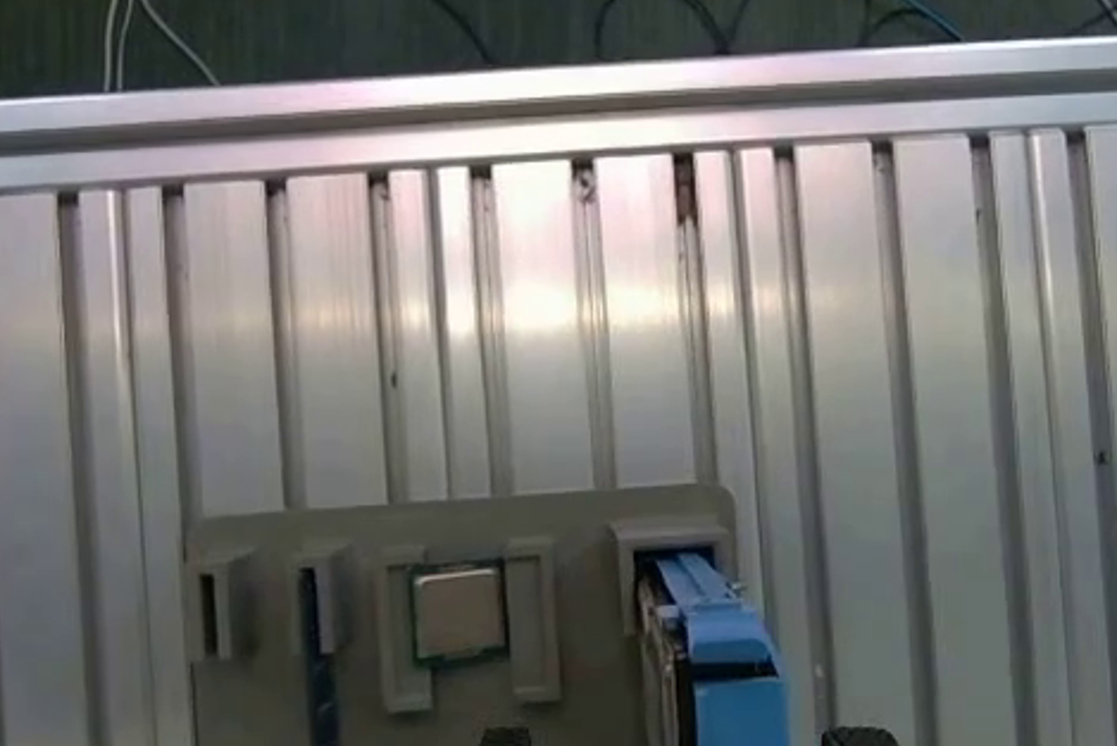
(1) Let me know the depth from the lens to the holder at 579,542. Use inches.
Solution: 14.1 inches.
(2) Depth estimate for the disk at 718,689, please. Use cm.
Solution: 20.8 centimetres.
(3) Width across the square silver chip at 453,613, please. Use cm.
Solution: 3.4 centimetres.
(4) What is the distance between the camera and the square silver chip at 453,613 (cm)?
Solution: 34.7 centimetres.
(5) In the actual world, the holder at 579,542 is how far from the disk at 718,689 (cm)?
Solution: 15.5 centimetres.
